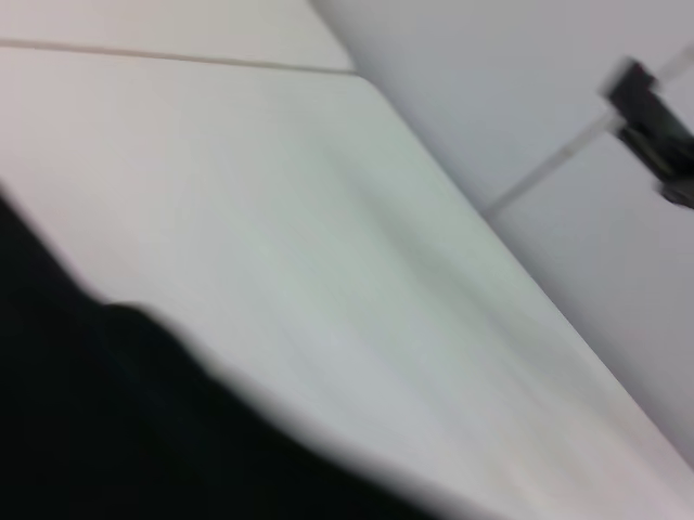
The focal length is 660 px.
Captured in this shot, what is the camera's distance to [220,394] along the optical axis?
294 millimetres

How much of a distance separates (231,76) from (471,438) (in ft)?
1.005

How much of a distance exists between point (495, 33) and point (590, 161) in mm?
156

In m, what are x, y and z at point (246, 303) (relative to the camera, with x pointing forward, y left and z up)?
(0.346, 0.049, -0.021)

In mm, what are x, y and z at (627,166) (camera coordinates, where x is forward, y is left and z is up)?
(617, -266, 91)

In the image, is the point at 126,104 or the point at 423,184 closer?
the point at 126,104

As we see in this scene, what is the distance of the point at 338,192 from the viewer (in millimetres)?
494

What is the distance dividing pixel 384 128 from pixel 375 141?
4.1 cm

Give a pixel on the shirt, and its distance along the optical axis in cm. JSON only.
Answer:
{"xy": [119, 433], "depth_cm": 24.8}

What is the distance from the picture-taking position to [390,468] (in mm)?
341

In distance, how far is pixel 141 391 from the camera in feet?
0.870

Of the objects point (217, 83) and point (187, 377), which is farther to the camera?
point (217, 83)

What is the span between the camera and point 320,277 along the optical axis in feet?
1.337

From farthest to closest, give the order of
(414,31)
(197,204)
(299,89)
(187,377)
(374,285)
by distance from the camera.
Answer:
(414,31) → (299,89) → (374,285) → (197,204) → (187,377)

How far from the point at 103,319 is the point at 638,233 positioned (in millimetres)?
520

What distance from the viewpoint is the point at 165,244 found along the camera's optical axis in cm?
33.2

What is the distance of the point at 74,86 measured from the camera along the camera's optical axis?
1.180ft

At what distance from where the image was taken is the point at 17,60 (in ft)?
1.122
